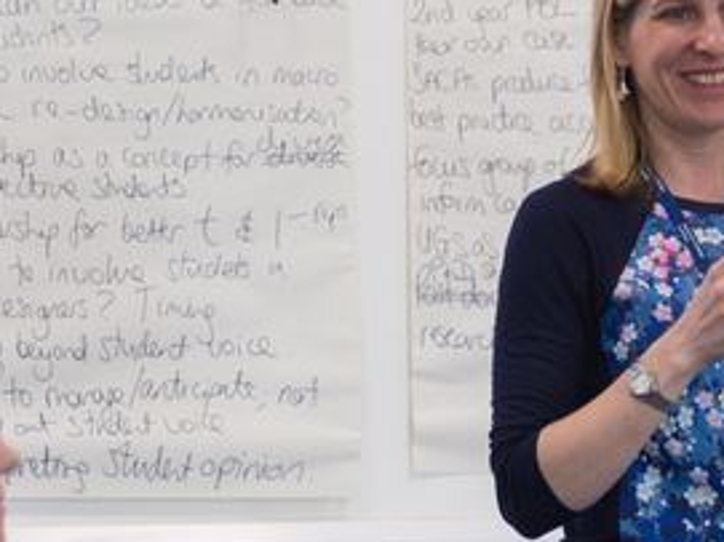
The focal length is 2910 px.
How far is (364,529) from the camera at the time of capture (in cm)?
397

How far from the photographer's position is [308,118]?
13.2ft

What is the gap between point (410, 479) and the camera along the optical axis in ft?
13.3

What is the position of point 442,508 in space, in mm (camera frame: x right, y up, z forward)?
(112, -331, 4054)

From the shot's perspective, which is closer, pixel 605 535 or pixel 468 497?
pixel 605 535

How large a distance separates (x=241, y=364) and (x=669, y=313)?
5.01ft

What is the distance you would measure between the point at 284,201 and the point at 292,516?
432 mm

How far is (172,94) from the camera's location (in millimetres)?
3971

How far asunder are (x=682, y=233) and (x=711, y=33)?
180 millimetres

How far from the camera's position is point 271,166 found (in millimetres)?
4015

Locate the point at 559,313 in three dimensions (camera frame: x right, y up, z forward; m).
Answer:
(0.17, -0.04, 2.51)

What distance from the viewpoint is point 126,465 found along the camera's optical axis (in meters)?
3.91

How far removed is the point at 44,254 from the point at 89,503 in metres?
0.34

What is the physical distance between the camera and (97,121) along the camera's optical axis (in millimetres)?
3938

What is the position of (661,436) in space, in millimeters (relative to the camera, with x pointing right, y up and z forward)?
(257, -142, 2488)

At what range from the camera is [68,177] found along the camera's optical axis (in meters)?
3.93

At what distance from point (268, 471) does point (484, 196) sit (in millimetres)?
497

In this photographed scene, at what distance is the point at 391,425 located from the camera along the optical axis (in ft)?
13.3

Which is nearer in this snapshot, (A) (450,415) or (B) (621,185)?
(B) (621,185)

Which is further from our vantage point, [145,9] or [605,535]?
[145,9]

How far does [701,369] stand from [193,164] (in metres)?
1.67
